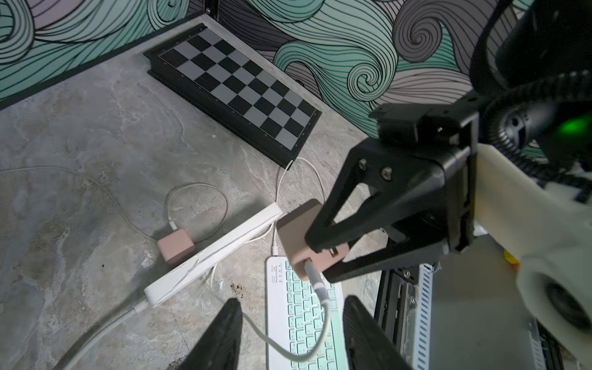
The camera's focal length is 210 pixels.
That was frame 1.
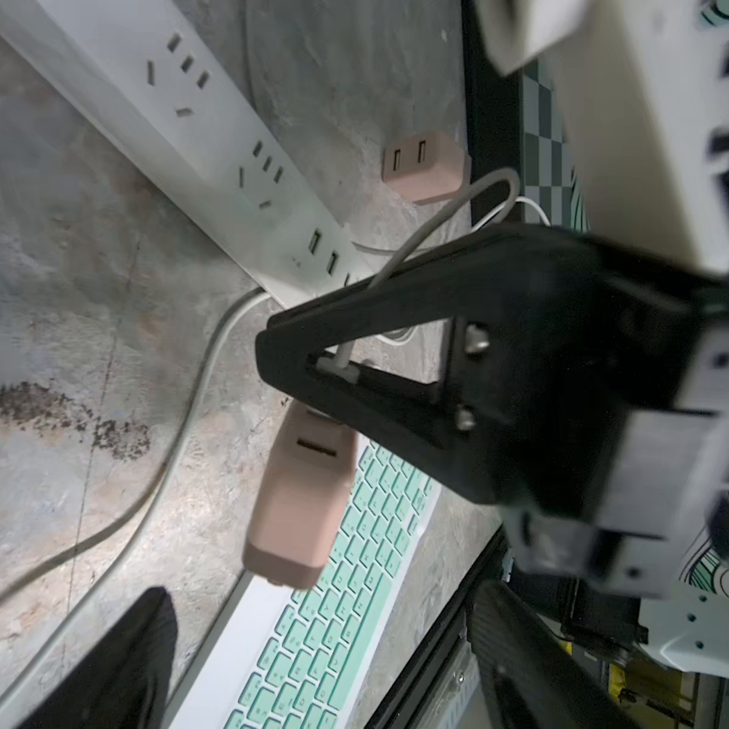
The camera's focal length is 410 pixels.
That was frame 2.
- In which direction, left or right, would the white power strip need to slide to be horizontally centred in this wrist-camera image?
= right
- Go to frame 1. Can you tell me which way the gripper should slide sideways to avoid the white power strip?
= right
